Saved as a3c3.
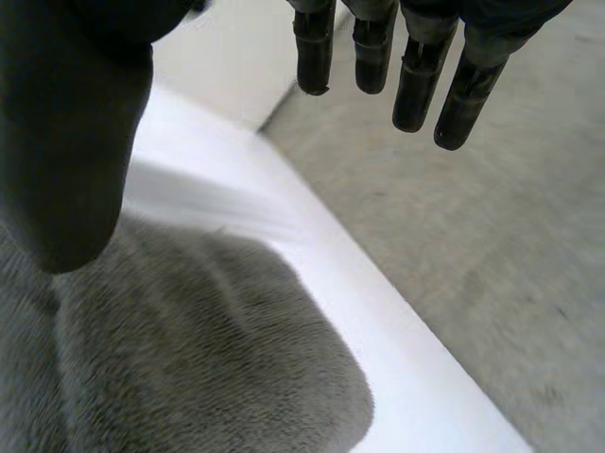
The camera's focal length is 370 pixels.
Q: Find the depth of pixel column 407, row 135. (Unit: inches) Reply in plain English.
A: 28.1 inches.
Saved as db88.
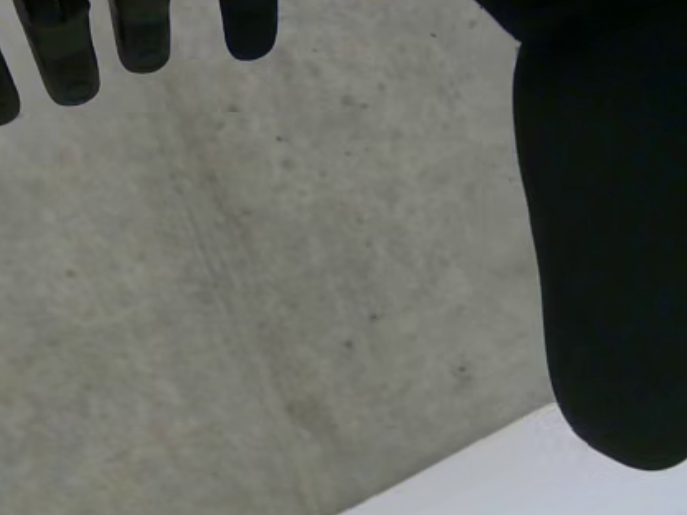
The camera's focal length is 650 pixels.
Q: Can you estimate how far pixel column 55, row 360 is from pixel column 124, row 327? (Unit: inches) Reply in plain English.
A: That's roughly 2.7 inches.
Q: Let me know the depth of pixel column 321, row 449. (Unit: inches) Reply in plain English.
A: About 25.3 inches from the camera.
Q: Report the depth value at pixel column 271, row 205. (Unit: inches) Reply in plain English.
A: It's roughly 26.5 inches from the lens.
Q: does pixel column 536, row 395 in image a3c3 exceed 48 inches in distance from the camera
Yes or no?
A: no
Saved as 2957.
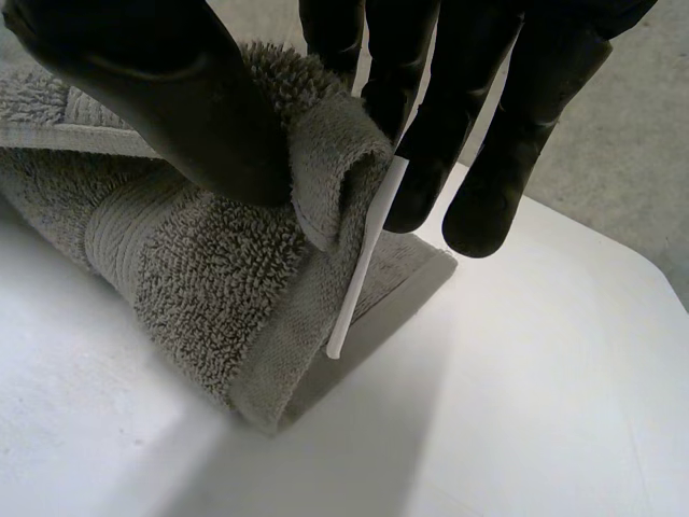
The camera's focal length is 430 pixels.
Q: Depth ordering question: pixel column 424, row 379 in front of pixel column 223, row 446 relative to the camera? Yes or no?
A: no
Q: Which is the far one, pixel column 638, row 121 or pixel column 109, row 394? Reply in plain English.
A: Pixel column 638, row 121 is farther.
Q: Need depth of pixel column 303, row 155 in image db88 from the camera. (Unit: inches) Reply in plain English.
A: Roughly 27.4 inches from the viewpoint.
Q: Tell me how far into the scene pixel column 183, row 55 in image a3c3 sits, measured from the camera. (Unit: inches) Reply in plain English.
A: 27.7 inches.
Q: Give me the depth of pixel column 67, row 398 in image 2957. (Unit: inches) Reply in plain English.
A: Close to 6.3 inches.
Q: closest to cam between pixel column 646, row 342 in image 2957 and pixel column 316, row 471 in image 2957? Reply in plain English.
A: It's pixel column 316, row 471 in image 2957.
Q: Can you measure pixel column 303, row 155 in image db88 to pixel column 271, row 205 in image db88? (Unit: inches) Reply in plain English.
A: ~2.6 inches
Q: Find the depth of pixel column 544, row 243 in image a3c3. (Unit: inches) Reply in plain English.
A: Looks like 22.1 inches.
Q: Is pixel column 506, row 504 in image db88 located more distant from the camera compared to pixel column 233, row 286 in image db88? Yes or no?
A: no
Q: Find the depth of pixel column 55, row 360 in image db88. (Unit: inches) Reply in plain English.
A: Around 22.2 inches.
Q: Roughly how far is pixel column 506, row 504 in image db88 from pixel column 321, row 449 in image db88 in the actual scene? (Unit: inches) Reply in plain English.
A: About 7.7 inches.
